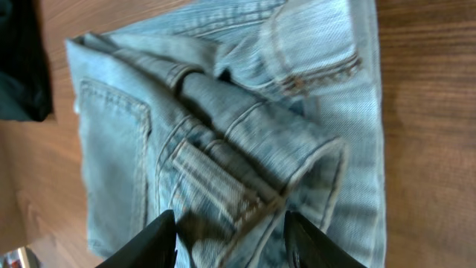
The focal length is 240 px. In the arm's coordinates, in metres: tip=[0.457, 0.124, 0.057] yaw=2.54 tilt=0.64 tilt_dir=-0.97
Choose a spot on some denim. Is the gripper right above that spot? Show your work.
Denim: at (228, 88)
Where the gripper would land: (235, 221)
Offset right in the picture ~ -0.031 m
Offset up in the picture ~ 0.050 m
Picture right, in the arm's axes = (cos(yaw), sin(yaw)) = (cos(2.54), sin(2.54)) = (-0.824, 0.566)
Picture up, in the arm's axes = (-sin(yaw), cos(yaw)) = (-0.566, -0.824)
Move = offset right * picture right + offset up * picture up = -0.031 * (-0.824, 0.566) + 0.050 * (-0.566, -0.824) = (-0.003, -0.059) m
Target = tip + move = (0.457, 0.124) + (-0.003, -0.059) = (0.454, 0.065) m
Distance to move = sqrt((-0.003)**2 + (-0.059)**2) = 0.059 m
Lined up (within 0.02 m)? 0.059 >= 0.02, so no
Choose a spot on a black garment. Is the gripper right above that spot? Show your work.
Black garment: at (25, 88)
Where the gripper would land: (235, 221)
Offset right in the picture ~ -0.412 m
Offset up in the picture ~ 0.043 m
Picture right, in the arm's axes = (cos(yaw), sin(yaw)) = (cos(2.54), sin(2.54)) = (-0.824, 0.566)
Picture up, in the arm's axes = (-sin(yaw), cos(yaw)) = (-0.566, -0.824)
Move = offset right * picture right + offset up * picture up = -0.412 * (-0.824, 0.566) + 0.043 * (-0.566, -0.824) = (0.315, -0.269) m
Target = tip + move = (0.457, 0.124) + (0.315, -0.269) = (0.772, -0.145) m
Distance to move = sqrt(0.315**2 + (-0.269)**2) = 0.414 m
Lined up (within 0.02 m)? 0.414 >= 0.02, so no
